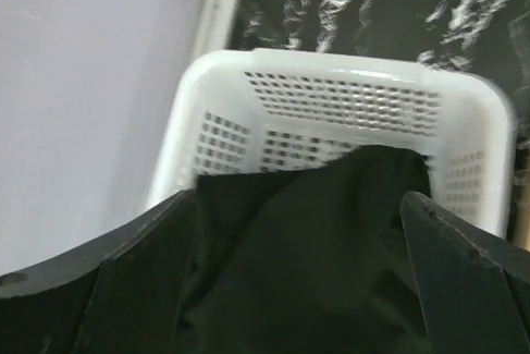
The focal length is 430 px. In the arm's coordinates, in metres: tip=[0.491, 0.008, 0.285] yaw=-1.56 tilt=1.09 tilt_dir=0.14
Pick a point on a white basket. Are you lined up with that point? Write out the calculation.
White basket: at (261, 109)
Spot straight below the gripper: (355, 218)
Gap right in the image: about -0.104 m
Gap up in the image: about 0.111 m
Image right, in the arm's axes = (cos(yaw), sin(yaw)) = (cos(-1.56), sin(-1.56)) = (0.011, -1.000)
Image up, in the arm's axes = (-sin(yaw), cos(yaw)) = (1.000, 0.011)
Move = gap right * image right + gap up * image up = -0.104 * (0.011, -1.000) + 0.111 * (1.000, 0.011) = (0.110, 0.105) m
New position = tip + move = (0.491, 0.008) + (0.110, 0.105) = (0.601, 0.113) m
Distance to move = sqrt(0.110^2 + 0.105^2) = 0.152 m
Lined up (within 0.02 m)? 0.152 >= 0.02, so no
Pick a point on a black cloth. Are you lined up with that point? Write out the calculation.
Black cloth: at (300, 310)
Spot straight below the gripper: (355, 218)
Gap right in the image: about -0.048 m
Gap up in the image: about -0.068 m
Image right, in the arm's axes = (cos(yaw), sin(yaw)) = (cos(-1.56), sin(-1.56)) = (0.011, -1.000)
Image up, in the arm's axes = (-sin(yaw), cos(yaw)) = (1.000, 0.011)
Move = gap right * image right + gap up * image up = -0.048 * (0.011, -1.000) + (-0.068) * (1.000, 0.011) = (-0.069, 0.047) m
New position = tip + move = (0.491, 0.008) + (-0.069, 0.047) = (0.422, 0.055) m
Distance to move = sqrt((-0.069)^2 + 0.047^2) = 0.083 m
Lined up (within 0.02 m)? 0.083 >= 0.02, so no
